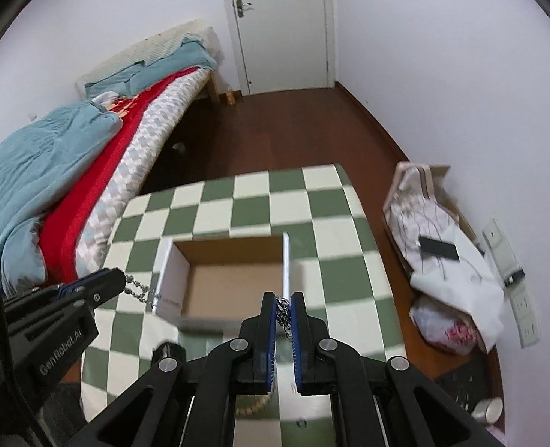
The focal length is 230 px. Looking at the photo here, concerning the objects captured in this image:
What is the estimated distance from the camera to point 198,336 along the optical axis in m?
0.308

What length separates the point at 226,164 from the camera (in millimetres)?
1339

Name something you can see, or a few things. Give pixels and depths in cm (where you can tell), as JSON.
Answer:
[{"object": "silvery link chain", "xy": [284, 317]}, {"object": "box", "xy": [224, 281], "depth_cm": 36.2}]

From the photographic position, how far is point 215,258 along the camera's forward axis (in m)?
0.371

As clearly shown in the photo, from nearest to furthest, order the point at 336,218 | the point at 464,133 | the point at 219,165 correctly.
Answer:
the point at 336,218 → the point at 464,133 → the point at 219,165

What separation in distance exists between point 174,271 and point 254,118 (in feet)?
5.396

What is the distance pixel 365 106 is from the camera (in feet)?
4.998

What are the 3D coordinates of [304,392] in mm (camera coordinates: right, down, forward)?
(10, 58, 64)

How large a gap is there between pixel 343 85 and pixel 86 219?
2234 mm

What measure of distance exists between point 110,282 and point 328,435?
11.97 inches

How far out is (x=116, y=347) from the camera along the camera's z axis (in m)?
0.296

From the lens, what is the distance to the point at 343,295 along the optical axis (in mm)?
325

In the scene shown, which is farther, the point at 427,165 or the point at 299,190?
the point at 427,165

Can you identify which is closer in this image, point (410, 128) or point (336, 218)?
point (336, 218)

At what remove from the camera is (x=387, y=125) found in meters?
1.258

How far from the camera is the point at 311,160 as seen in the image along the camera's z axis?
1274 millimetres

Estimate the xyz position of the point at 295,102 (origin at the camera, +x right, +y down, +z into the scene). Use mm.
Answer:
(177, -1079, 1849)

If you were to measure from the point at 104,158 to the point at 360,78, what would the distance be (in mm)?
1737
